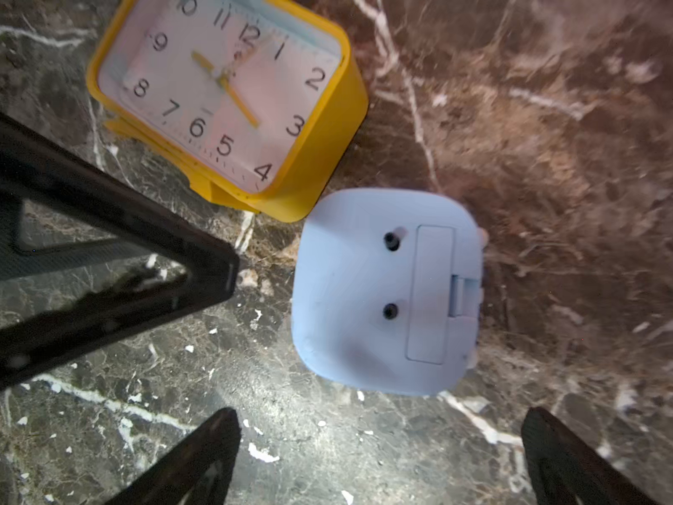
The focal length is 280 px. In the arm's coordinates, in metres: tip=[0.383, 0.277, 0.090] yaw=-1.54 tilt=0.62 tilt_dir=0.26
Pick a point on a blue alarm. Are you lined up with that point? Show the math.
Blue alarm: pixel (385, 292)
Spot straight below the gripper: (391, 392)
Offset right in the image ≈ -0.002 m
Offset up in the image ≈ 0.040 m
Image right, in the arm's axes = (cos(yaw), sin(yaw)) = (cos(-1.54), sin(-1.54)) = (0.031, -1.000)
Image up, in the arm's axes = (-sin(yaw), cos(yaw)) = (1.000, 0.031)
Move = offset right * image right + offset up * image up = -0.002 * (0.031, -1.000) + 0.040 * (1.000, 0.031) = (0.040, 0.003) m
New position = tip + move = (0.383, 0.277) + (0.040, 0.003) = (0.423, 0.280) m
Length of the move = sqrt(0.040^2 + 0.003^2) = 0.040 m
Lined up (within 0.02 m)? 0.040 >= 0.02, so no
